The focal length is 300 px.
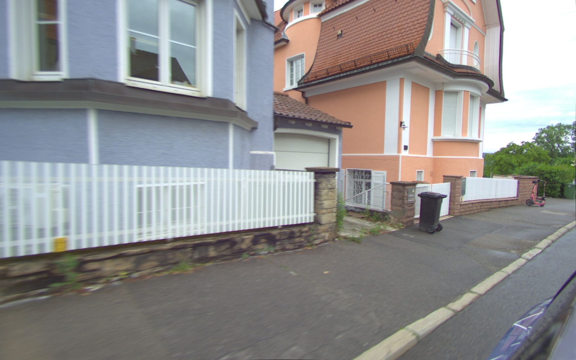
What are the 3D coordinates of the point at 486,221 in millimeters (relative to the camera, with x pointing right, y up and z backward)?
(5778, -1250, -8520)

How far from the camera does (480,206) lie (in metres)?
10.8

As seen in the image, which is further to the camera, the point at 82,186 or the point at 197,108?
the point at 197,108

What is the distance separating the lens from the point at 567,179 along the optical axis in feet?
64.2

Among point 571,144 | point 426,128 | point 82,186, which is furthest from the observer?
point 571,144

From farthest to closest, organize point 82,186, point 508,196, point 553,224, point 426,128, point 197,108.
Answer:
point 508,196, point 426,128, point 553,224, point 197,108, point 82,186

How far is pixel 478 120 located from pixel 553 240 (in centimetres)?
806

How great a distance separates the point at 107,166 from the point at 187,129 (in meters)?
1.57

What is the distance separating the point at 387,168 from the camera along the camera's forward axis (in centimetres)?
1130

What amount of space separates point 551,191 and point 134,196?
2503 centimetres

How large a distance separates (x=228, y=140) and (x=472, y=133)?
12.6 m

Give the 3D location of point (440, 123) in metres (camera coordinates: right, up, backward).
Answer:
(6.52, 2.13, -12.41)

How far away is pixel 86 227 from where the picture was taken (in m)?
3.86

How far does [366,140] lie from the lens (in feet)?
39.5

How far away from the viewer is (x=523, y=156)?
58147mm

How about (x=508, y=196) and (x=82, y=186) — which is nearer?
(x=82, y=186)

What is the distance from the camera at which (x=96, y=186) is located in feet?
10.8

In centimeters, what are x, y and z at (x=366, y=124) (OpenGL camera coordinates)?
(331, 200, -1200)

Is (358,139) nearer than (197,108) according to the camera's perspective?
No

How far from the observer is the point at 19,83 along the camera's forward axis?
3.95 metres

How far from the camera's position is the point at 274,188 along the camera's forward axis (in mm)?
4964

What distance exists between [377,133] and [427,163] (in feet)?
8.12

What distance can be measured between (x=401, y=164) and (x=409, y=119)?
1694 mm
